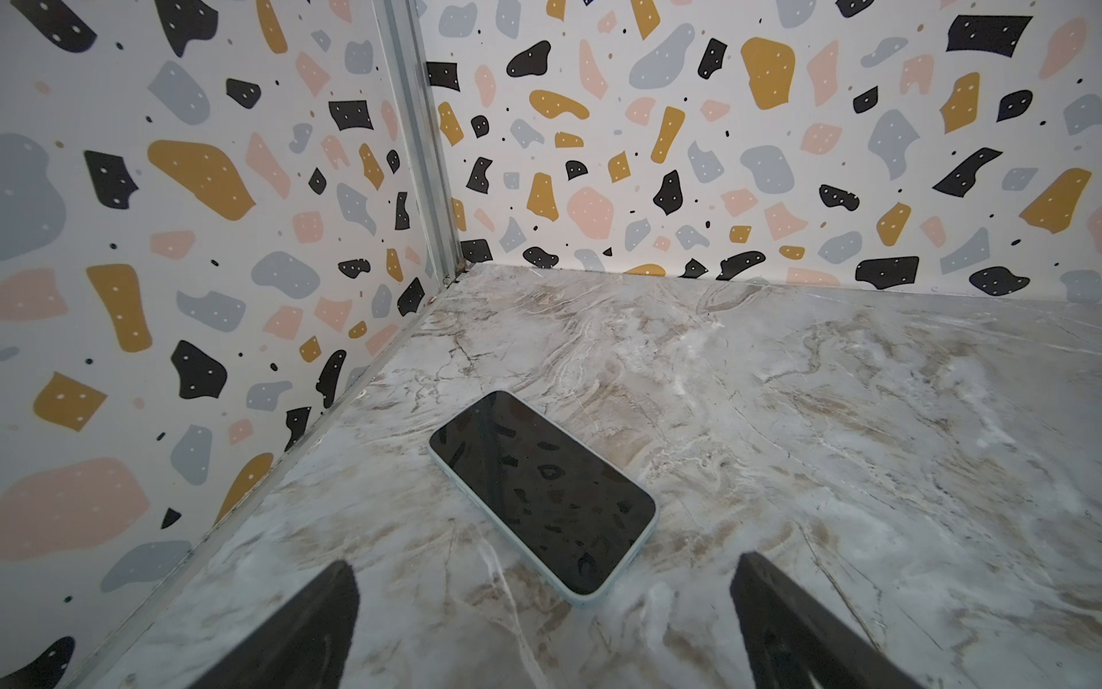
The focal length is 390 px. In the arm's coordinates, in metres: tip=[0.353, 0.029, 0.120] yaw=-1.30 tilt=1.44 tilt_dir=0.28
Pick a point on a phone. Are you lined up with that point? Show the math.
Phone: pixel (571, 510)
Going straight down, the gripper lands: below the picture
Gap right in the picture ≈ 0.013 m
Gap up in the picture ≈ 0.091 m
Picture right, in the arm's axes = (cos(yaw), sin(yaw)) = (cos(-1.30), sin(-1.30)) = (0.267, -0.964)
Picture up, in the arm's axes = (-sin(yaw), cos(yaw)) = (0.964, 0.267)
Move = gap right * picture right + gap up * picture up = 0.013 * (0.267, -0.964) + 0.091 * (0.964, 0.267) = (0.091, 0.012) m
Goal = tip + move = (0.353, 0.029) + (0.091, 0.012) = (0.444, 0.041) m
Distance to move = sqrt(0.091^2 + 0.012^2) = 0.092 m
Lined up (within 0.02 m)? 0.092 >= 0.02, so no
